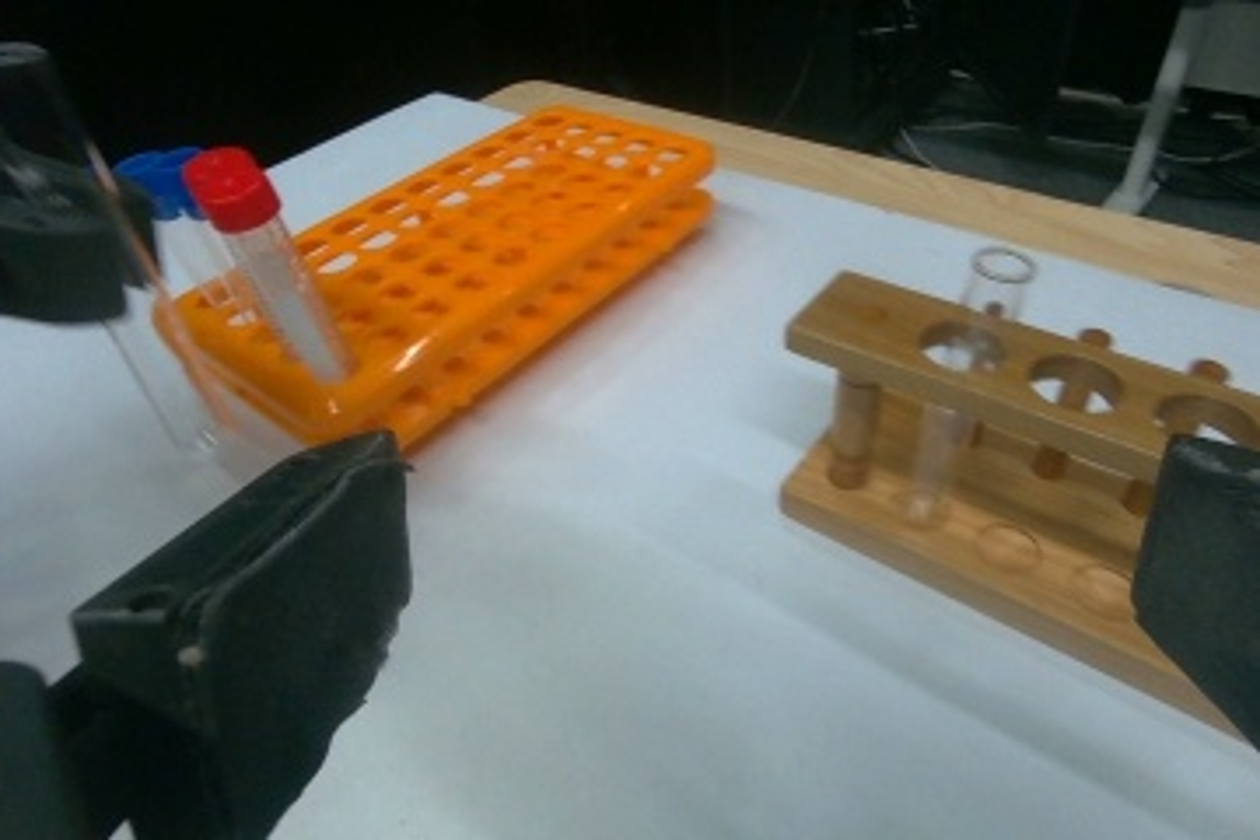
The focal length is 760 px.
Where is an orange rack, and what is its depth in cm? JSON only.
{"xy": [474, 257], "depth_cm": 32.8}
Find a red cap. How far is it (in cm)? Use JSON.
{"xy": [225, 180], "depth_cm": 22.3}
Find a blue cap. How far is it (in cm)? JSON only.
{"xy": [155, 166], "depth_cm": 25.2}
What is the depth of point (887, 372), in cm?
20.4
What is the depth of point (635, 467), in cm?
29.7
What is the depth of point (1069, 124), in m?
1.886
